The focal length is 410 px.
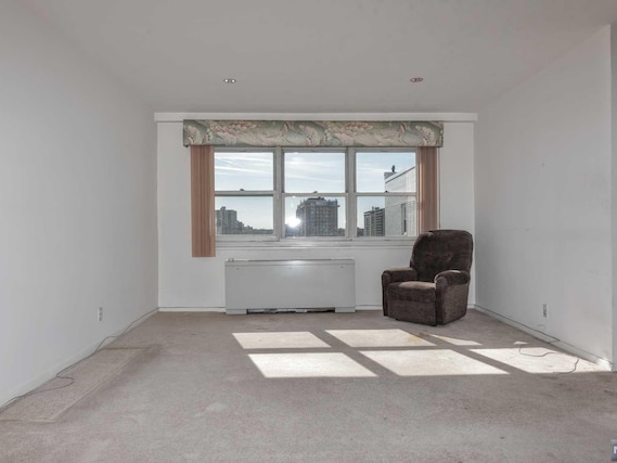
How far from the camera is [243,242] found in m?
5.60

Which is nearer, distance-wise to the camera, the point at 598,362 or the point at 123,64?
the point at 598,362

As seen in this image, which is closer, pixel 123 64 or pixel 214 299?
pixel 123 64

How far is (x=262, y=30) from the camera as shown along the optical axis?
312 centimetres

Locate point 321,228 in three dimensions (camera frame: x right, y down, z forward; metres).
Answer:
(0.18, -0.04, 5.74)

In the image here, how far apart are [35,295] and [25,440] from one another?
106 centimetres

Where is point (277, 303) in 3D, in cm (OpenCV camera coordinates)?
(-40, 92, 531)

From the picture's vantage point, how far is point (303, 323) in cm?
479

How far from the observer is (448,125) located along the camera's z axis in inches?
219

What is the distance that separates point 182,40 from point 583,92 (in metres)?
3.27

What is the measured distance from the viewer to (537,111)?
404cm

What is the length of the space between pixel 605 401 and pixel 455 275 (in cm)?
217

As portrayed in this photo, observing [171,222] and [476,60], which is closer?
[476,60]

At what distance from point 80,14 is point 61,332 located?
2.30 metres

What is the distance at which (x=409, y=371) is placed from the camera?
3089 mm

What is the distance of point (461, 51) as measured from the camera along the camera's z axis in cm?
350

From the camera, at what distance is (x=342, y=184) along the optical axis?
18.9 ft

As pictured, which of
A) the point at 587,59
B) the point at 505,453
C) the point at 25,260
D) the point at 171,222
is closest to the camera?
the point at 505,453

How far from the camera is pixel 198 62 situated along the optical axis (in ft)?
12.2

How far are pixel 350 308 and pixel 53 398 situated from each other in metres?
3.50

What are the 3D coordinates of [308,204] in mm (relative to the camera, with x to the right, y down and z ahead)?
(2, -374, 5723)

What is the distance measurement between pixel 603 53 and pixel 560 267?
1779 millimetres

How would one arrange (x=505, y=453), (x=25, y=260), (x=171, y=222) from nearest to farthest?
(x=505, y=453)
(x=25, y=260)
(x=171, y=222)
